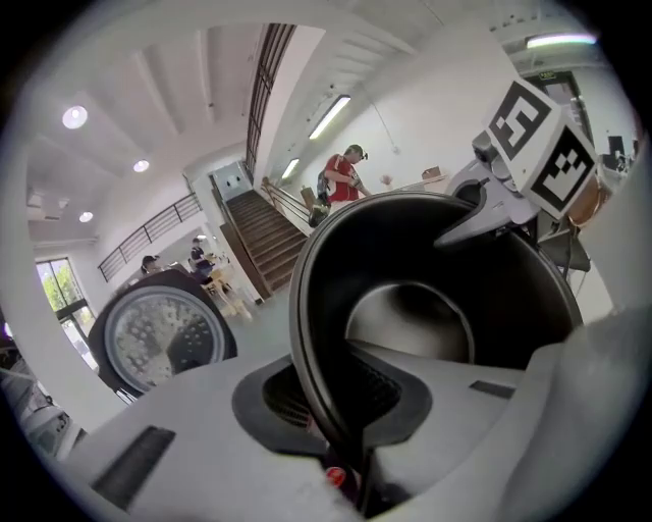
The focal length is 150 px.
Please compare the spot at pixel (239, 267) and the spot at pixel (303, 167) and say which is nearer to the camera. Answer: The spot at pixel (239, 267)
Looking at this photo, would you say the spot at pixel (336, 131) is nearer to the camera than the spot at pixel (448, 164)? True or false? Answer: False
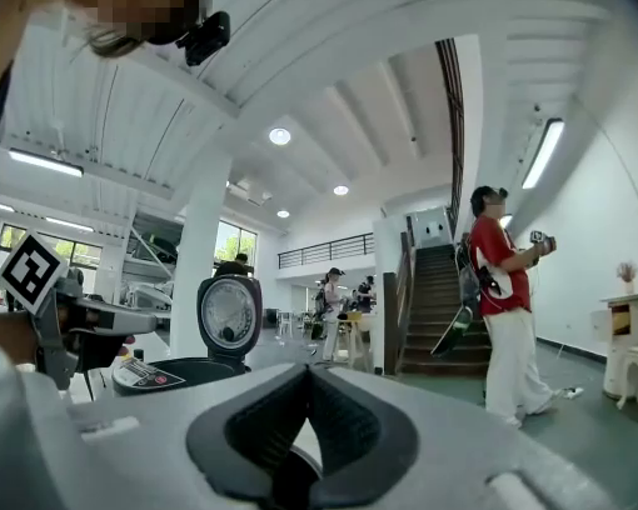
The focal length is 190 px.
Please compare the spot at pixel (174, 309) and the spot at pixel (184, 165) and say which is nearer to the camera. Answer: The spot at pixel (174, 309)
Looking at this photo, would you say the spot at pixel (257, 158) is nearer to the camera than the spot at pixel (204, 253)? True or false? Answer: False
